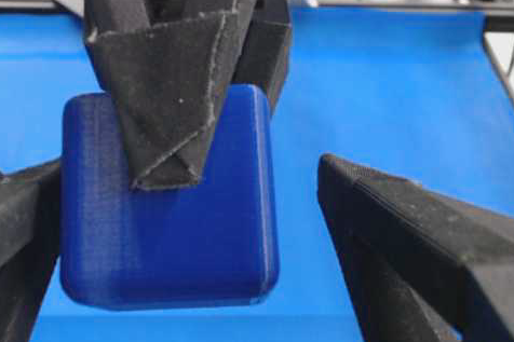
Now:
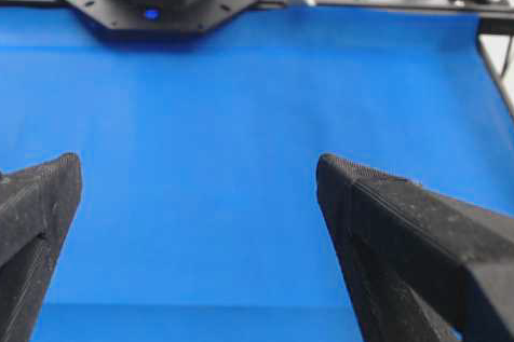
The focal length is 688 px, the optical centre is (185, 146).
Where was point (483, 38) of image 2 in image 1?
[488, 36]
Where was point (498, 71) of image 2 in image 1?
[504, 70]
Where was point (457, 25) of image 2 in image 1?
[462, 23]
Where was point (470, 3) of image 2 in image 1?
[474, 1]
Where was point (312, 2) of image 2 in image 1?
[314, 3]
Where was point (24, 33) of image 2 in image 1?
[22, 40]
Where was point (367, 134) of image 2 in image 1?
[371, 135]
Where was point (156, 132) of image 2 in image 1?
hidden
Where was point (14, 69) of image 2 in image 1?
[12, 76]
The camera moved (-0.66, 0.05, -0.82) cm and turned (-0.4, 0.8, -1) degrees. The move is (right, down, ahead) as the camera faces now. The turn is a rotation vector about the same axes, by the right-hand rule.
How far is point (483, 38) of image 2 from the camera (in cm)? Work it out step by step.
Same point in image 1: (488, 36)
Lens distortion: small
With the camera's turn undone = (488, 36) rotated by (0.4, -0.8, 1) degrees = (479, 37)
Disparity in x = 479 - 483 = -4 px, too small to triangulate
Estimated depth ~ 66.6 cm
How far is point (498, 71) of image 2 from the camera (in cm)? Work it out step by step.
Same point in image 1: (504, 70)
Lens distortion: small
With the camera's turn undone = (504, 70) rotated by (0.4, -0.8, 1) degrees = (494, 71)
Disparity in x = 494 - 498 = -4 px, too small to triangulate
Estimated depth ~ 62.8 cm
